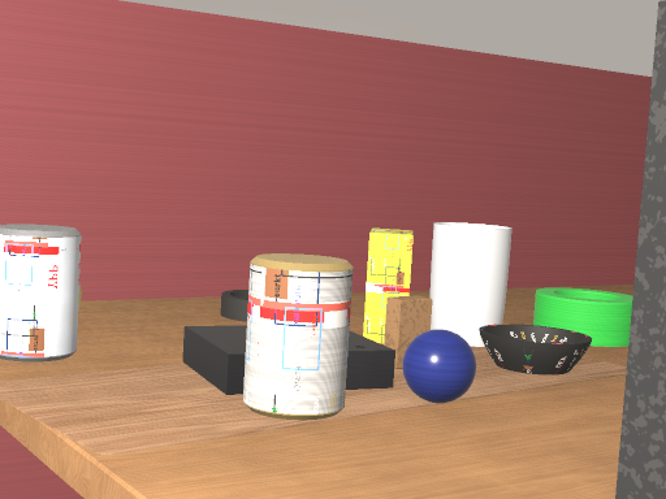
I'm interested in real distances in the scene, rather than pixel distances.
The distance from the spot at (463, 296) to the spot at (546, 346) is 152 millimeters.
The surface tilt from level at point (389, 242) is 90 deg.
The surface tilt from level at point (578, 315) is 90 deg.
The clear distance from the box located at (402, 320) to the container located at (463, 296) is 111 millimeters.
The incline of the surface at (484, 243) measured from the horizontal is 90 deg.
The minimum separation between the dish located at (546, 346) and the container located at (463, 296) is 44 millimeters.
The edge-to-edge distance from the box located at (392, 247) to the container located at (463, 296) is 21 millimeters.
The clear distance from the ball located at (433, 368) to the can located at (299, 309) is 53 millimeters.
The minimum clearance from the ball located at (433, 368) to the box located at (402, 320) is 90 millimeters.
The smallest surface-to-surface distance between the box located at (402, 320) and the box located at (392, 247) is 80 millimeters.
